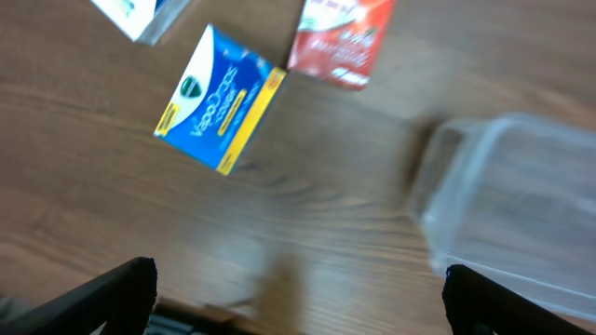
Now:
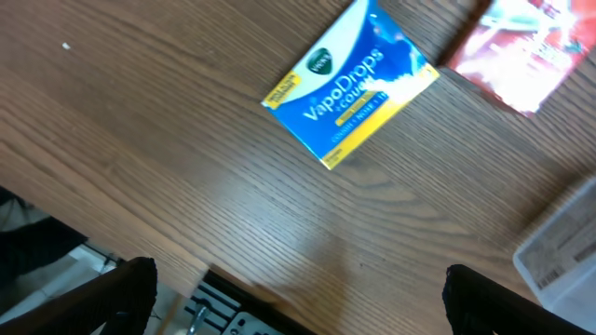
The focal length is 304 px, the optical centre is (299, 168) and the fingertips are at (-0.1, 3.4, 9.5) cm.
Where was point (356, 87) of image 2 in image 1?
[225, 100]
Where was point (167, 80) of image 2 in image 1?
[75, 136]
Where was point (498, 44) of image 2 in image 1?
[318, 41]
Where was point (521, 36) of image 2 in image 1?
[332, 32]
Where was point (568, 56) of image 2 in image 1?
[371, 37]
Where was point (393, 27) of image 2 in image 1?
[239, 47]
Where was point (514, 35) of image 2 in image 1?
[327, 33]
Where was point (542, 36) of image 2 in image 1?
[346, 28]
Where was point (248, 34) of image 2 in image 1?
[134, 82]
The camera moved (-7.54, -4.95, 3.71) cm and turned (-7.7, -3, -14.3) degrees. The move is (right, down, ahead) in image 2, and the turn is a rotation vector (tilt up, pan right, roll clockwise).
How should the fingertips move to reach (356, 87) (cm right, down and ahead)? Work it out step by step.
Same point in image 1: (225, 100)
Lens distortion: small
Without the rotation = (225, 100) rotated by (7.7, 3, 14.3) degrees = (263, 42)
Parallax in x = 263 - 356 = -93 px
Pixels from centre = 263 - 299 = -36 px
Depth = (focal length · move right - pixels from centre · move ahead) / parallax = (304 · (-7.54) - (-36) · 3.71) / (-93) = (-2292.16 - (-133.56)) / (-93) = -2158.6 / (-93) = 23.2 cm
Right of the camera = (x - centre x) · depth / focal length = (356 - 299) · 23.2 / 304 = 4.3 cm
Down from the camera = (y - centre y) · depth / focal length = (87 - 168) · 23.2 / 304 = -6.2 cm
Offset = (right, down, depth) - fingertips = (4.3, -6.2, 23.2) - (-0.1, 3.4, 9.5) = (4.4, -9.6, 13.7) cm
If I closed now, would that point be between the fingertips? no
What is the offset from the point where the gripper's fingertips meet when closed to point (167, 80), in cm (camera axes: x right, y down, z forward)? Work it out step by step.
Same point in image 1: (75, 136)
Lens distortion: small
Without the rotation = (75, 136) rotated by (7.7, 3, 14.3) degrees = (111, 43)
Parallax in x = 111 - 167 = -56 px
Pixels from centre = 111 - 299 = -188 px
Depth = (focal length · move right - pixels from centre · move ahead) / parallax = (304 · (-7.54) - (-188) · 3.71) / (-56) = (-2292.16 - (-697.48)) / (-56) = -1594.68 / (-56) = 28.5 cm
Right of the camera ≈ -12.5 cm
Down from the camera ≈ -8.3 cm
Offset = (right, down, depth) - fingertips = (-12.5, -8.3, 28.5) - (-0.1, 3.4, 9.5) = (-12.4, -11.7, 19.0) cm
If I closed now, would that point be between the fingertips? no
